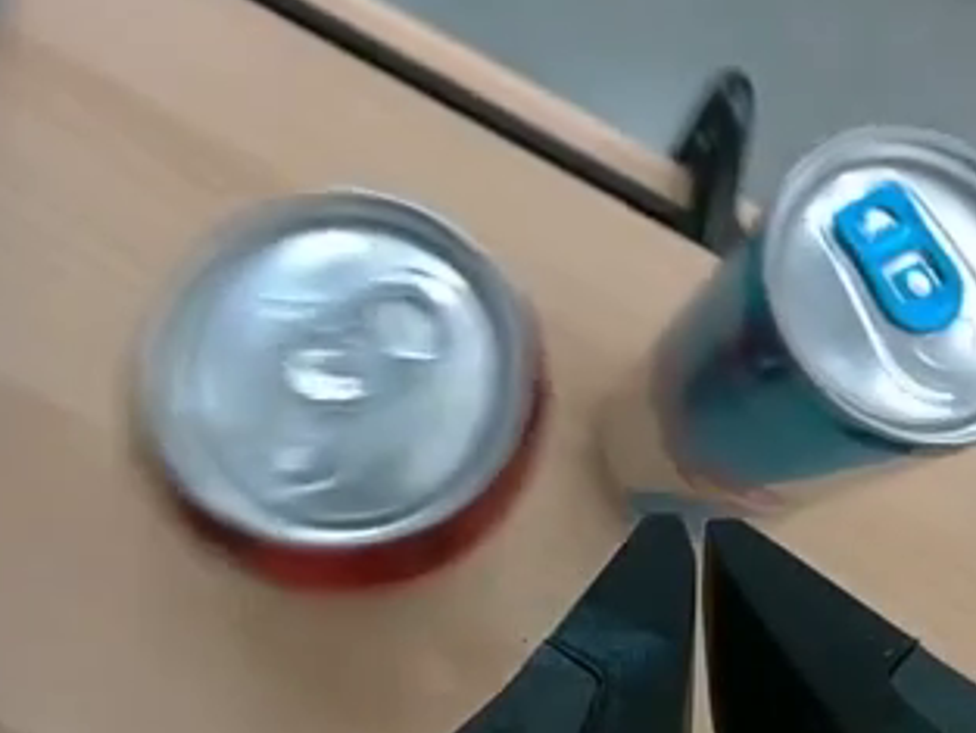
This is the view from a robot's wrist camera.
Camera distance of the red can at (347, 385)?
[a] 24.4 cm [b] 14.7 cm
b
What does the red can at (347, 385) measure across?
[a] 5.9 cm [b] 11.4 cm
a
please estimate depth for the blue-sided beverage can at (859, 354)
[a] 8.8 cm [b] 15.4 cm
b
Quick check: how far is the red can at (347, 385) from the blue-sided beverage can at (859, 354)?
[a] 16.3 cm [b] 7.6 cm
b
